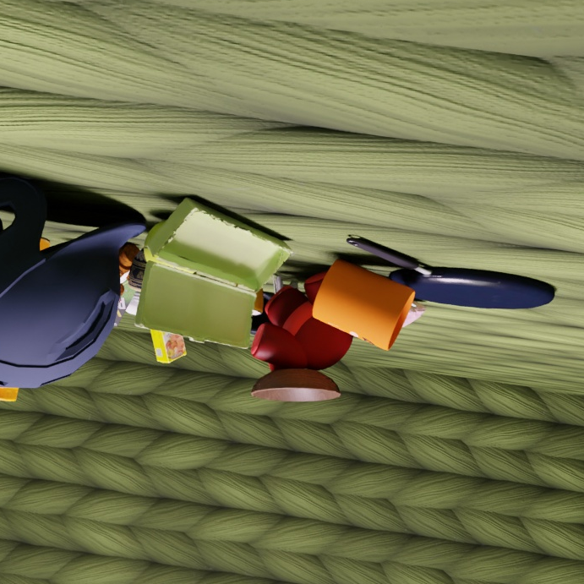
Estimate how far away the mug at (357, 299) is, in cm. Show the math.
Edge pixels: (320, 284), (404, 323)
Actual span ≈ 11.1 cm
Apparent span = √((404 - 320)² + (323 - 284)²) = 93 px
Focal length ≈ 780 px
Distance = focal length · actual span / apparent span = 780 · 11.1 / 93 = 93.1 cm
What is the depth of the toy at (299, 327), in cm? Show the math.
Edge pixels: (254, 337), (353, 337)
Actual span ≈ 13.8 cm
Apparent span = 353 - 254 = 99 px
Distance = focal length · actual span / apparent span = 780 · 13.8 / 99 = 108.7 cm
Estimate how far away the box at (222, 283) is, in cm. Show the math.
Edge pixels: (145, 239), (261, 291)
Actual span ≈ 13.2 cm
Apparent span = √((261 - 145)² + (291 - 239)²) = 127 px
Distance = focal length · actual span / apparent span = 780 · 13.2 / 127 = 81.1 cm
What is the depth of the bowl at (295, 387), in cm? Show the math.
Edge pixels: (251, 390), (339, 390)
Actual span ≈ 11.6 cm
Apparent span = 339 - 251 = 88 px
Distance = focal length · actual span / apparent span = 780 · 11.6 / 88 = 102.8 cm
